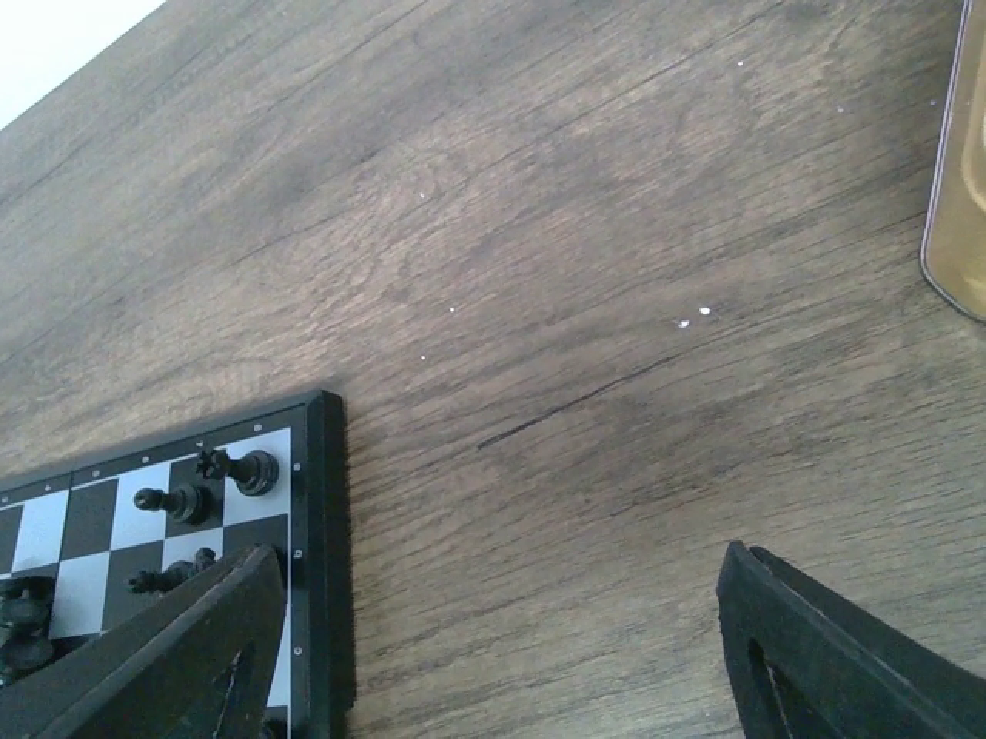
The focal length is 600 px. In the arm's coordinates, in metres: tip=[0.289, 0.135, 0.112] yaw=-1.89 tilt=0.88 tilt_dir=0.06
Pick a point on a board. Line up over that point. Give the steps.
Board: pixel (73, 527)
Where the gripper would land: (637, 592)
Error right in the image ≈ -0.244 m
Error up in the image ≈ 0.025 m
Image right, in the arm's axes = (cos(yaw), sin(yaw)) = (cos(-1.89), sin(-1.89)) = (-0.314, -0.949)
Image up, in the arm's axes = (-sin(yaw), cos(yaw)) = (0.949, -0.314)
Move = error right · image right + error up · image up = -0.244 · (-0.314, -0.949) + 0.025 · (0.949, -0.314) = (0.100, 0.224) m
Goal = tip + move = (0.289, 0.135) + (0.100, 0.224) = (0.389, 0.359) m
Length of the move = √(0.100² + 0.224²) = 0.245 m
Lined up before the move (within 0.02 m)? 0.245 ≥ 0.02, so no
